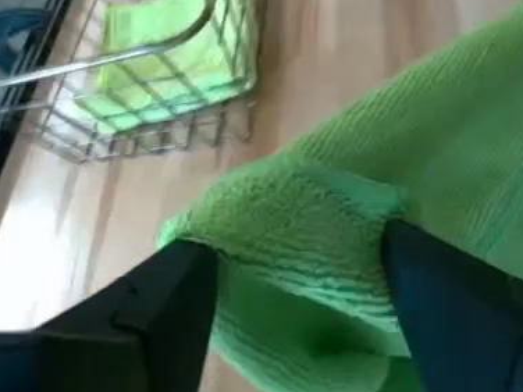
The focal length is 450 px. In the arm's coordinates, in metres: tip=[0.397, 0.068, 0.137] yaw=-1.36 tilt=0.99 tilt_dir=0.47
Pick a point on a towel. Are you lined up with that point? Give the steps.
Towel: at (216, 78)
Spot straight below the gripper: (309, 242)
Offset right in the picture ~ -0.104 m
Offset up in the picture ~ 0.208 m
Picture right, in the arm's axes = (cos(yaw), sin(yaw)) = (cos(-1.36), sin(-1.36)) = (0.209, -0.978)
Picture up, in the arm's axes = (-sin(yaw), cos(yaw)) = (0.978, 0.209)
Move = offset right * picture right + offset up * picture up = -0.104 * (0.209, -0.978) + 0.208 * (0.978, 0.209) = (0.182, 0.145) m
Goal = tip + move = (0.397, 0.068) + (0.182, 0.145) = (0.579, 0.213) m
Length of the move = sqrt(0.182**2 + 0.145**2) = 0.233 m
Lined up (within 0.02 m)? 0.233 >= 0.02, so no
